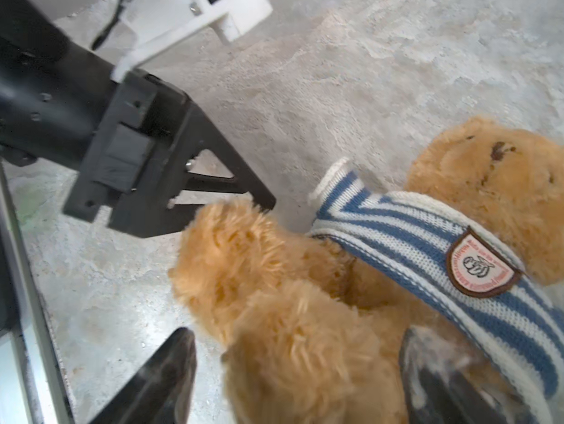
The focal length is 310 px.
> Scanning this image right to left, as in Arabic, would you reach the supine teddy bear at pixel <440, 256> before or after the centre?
before
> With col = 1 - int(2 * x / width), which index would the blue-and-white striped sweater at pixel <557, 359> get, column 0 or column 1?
column 0
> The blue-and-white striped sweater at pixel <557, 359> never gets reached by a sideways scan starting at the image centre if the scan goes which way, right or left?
left
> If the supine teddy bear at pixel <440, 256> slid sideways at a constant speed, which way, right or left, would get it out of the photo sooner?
right
